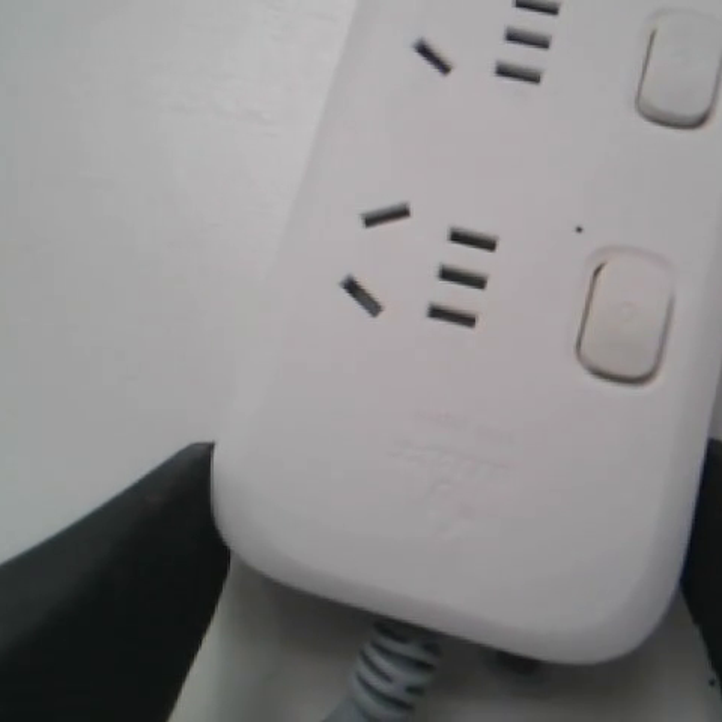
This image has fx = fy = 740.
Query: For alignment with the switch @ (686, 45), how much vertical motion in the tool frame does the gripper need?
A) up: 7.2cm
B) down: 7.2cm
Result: A) up: 7.2cm
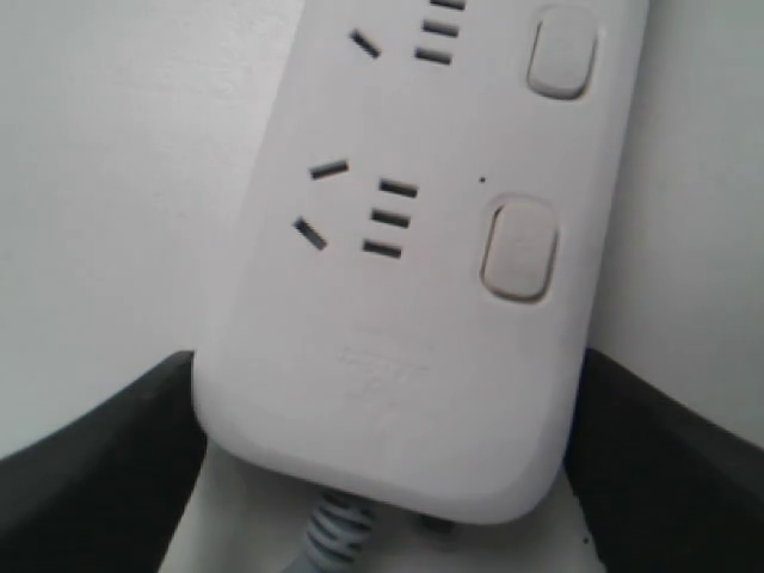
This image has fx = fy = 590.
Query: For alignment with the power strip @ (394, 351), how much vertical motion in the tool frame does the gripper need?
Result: Up: 1.9cm
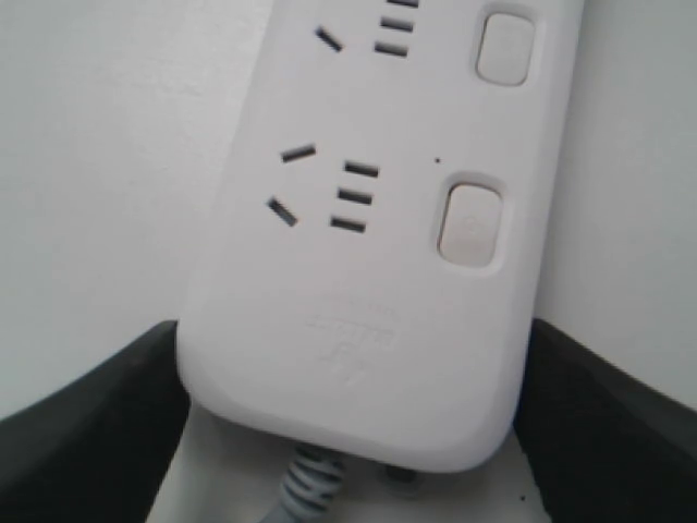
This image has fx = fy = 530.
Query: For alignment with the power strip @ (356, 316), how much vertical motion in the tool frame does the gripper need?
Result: Up: 2.0cm
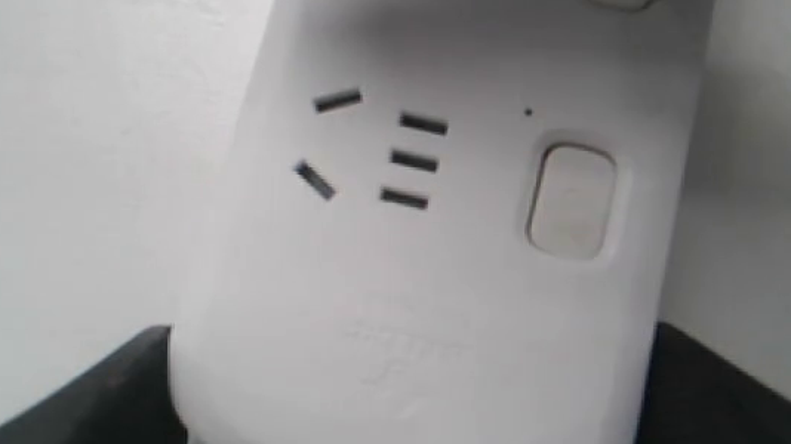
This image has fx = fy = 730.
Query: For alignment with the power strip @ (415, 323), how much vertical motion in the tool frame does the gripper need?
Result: Up: 1.9cm
